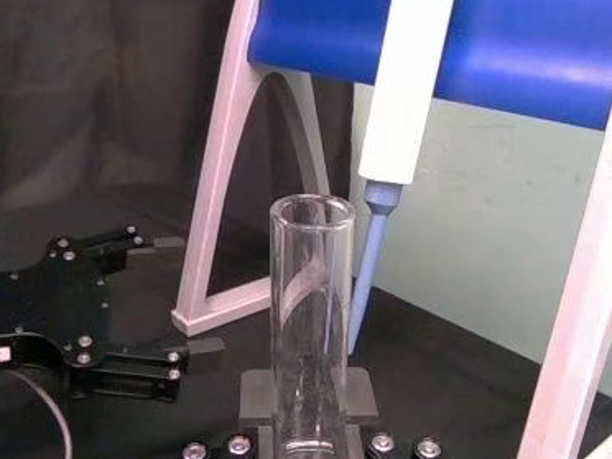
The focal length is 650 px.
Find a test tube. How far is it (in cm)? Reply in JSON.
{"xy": [310, 213], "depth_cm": 13.3}
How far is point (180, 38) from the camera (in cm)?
79.1
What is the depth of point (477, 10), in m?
0.32
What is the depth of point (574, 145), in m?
0.70
